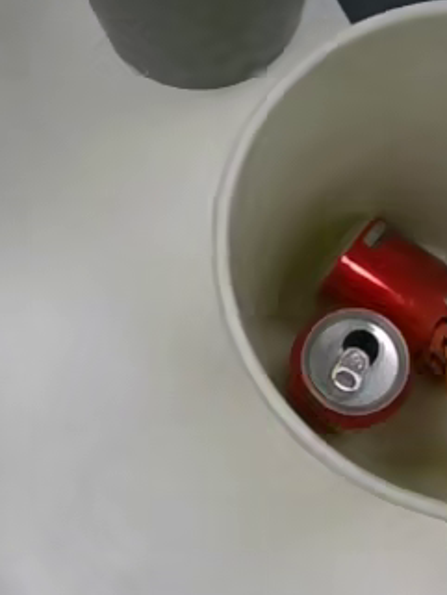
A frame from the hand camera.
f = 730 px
The estimated distance from the surface at [438, 195] to the red can seen at [403, 353] is 11.9 cm.
The distance from the camera to the red can seen at [403, 353] is 36.3 cm.
The depth at the surface at [279, 253] is 40.9 cm.
The camera sees the surface at [32, 542] at a depth of 48.3 cm.
A straight line from the surface at [279, 253] to the surface at [290, 13] would be 20.8 cm long.
Between the surface at [130, 95] and the surface at [421, 521], the greater distance from the camera belongs to the surface at [130, 95].
The surface at [438, 195] is at a depth of 43.3 cm.
